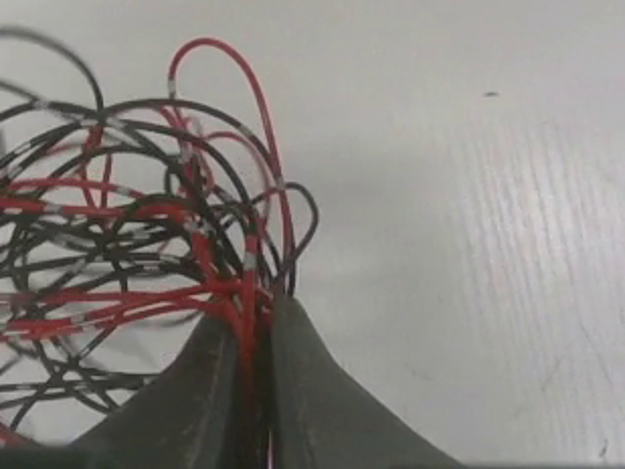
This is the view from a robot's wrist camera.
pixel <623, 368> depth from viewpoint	312 millimetres
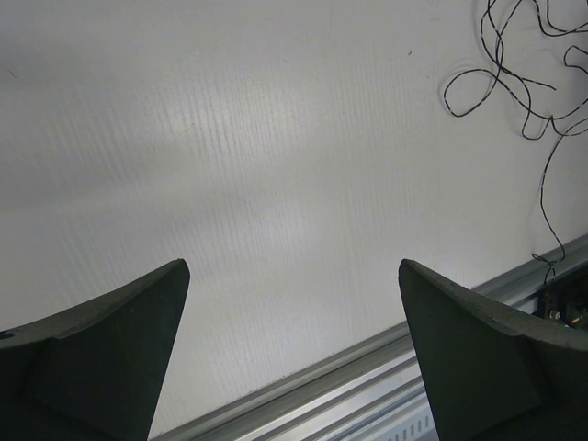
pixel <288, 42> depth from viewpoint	241 millimetres
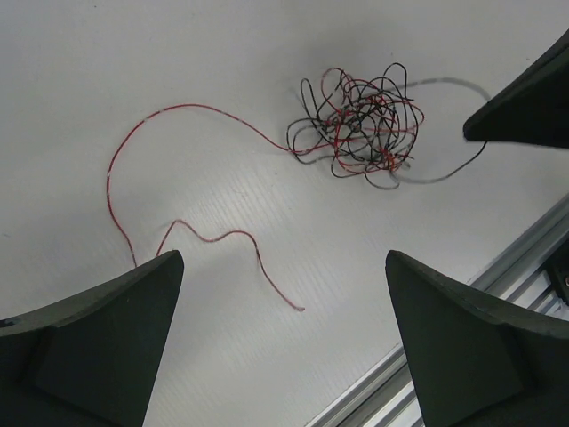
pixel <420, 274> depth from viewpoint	111 millimetres
